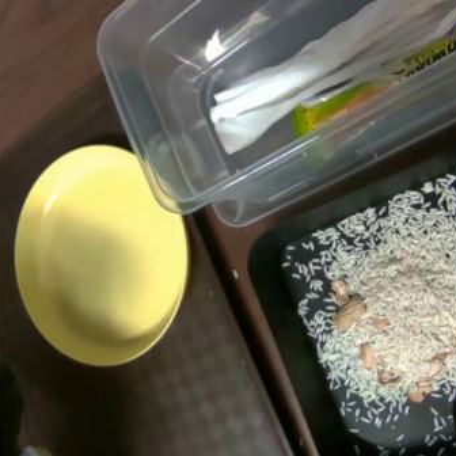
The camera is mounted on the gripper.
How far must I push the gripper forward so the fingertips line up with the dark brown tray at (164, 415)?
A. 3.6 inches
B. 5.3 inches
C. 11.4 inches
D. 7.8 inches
D.
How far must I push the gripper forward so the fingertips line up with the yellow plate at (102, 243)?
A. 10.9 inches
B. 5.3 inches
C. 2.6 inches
A.
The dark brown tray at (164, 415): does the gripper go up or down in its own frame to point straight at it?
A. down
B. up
A.
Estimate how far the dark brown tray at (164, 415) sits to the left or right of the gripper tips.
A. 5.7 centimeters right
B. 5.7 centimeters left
B.
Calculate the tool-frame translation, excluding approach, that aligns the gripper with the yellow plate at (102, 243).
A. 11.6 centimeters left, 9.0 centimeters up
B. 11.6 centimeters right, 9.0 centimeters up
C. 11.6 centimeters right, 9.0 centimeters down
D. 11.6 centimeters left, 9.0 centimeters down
D.
